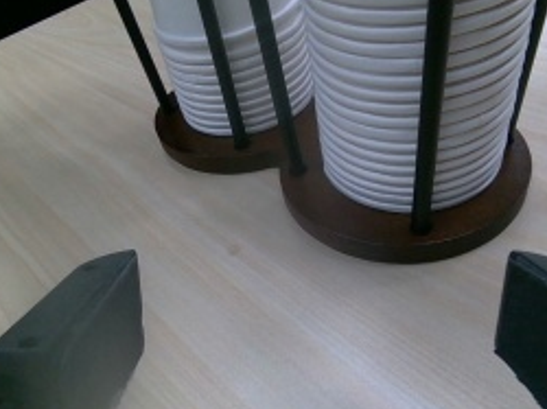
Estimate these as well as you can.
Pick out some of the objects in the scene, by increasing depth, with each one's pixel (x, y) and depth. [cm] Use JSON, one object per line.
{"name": "wooden cup holder", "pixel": [353, 228], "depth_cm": 18.6}
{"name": "white paper cup", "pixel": [198, 51], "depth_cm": 21.3}
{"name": "white paper cup", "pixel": [294, 49], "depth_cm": 22.7}
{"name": "white paper cup", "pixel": [213, 101], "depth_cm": 22.8}
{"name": "white paper cup", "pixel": [298, 64], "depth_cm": 23.4}
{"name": "white paper cup", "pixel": [263, 117], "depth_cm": 23.6}

